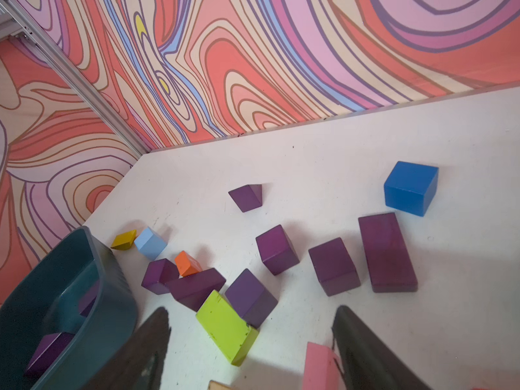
- Sideways move to line up with the purple cube at pixel x=336, y=271, please. (Unit: mm)
- That's 66 mm to the right.
- What's the planar correction from the current tool axis to the blue cube at pixel x=411, y=180? (Unit: mm)
- Shift 135 mm to the right and 15 mm up.
- How far sideways must you move the gripper to be aligned with the lime-green block at pixel x=234, y=336? (Unit: mm)
- Roughly 15 mm to the left.
